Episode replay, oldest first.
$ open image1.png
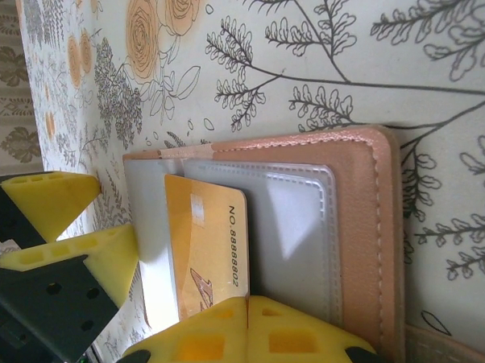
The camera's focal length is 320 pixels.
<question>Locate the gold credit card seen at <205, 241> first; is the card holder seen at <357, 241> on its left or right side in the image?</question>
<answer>right</answer>
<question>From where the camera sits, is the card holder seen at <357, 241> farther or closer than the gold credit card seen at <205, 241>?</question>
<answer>closer</answer>
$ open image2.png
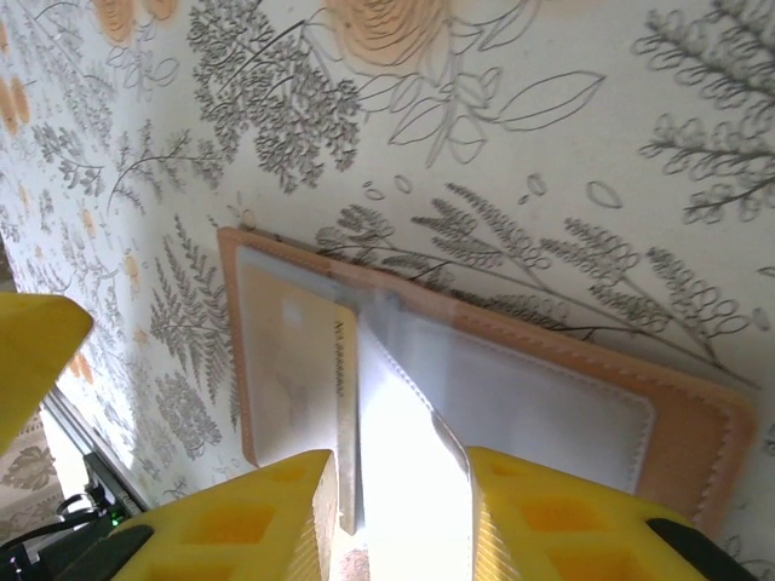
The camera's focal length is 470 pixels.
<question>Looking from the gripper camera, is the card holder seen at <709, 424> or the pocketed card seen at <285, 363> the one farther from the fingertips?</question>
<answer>the pocketed card</answer>
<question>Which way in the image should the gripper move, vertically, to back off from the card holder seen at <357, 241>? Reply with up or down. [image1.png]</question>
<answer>down</answer>
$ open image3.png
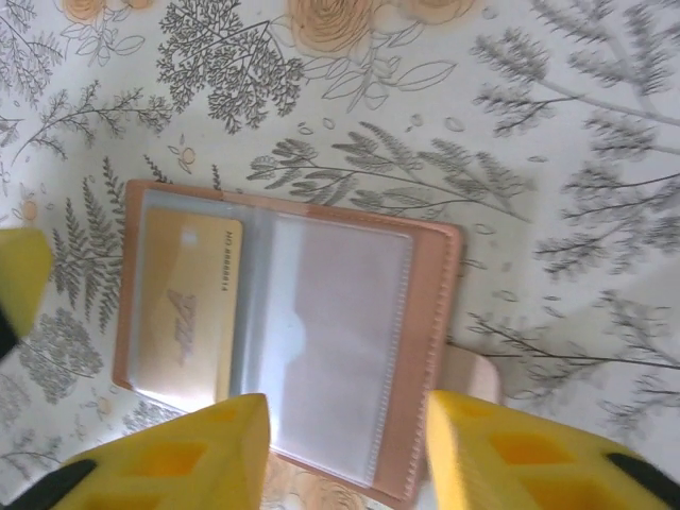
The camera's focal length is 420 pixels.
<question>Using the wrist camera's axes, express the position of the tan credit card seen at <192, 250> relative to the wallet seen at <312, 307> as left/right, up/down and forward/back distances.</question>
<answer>left: 5.4 centimeters, up: 2.2 centimeters and forward: 2.4 centimeters</answer>
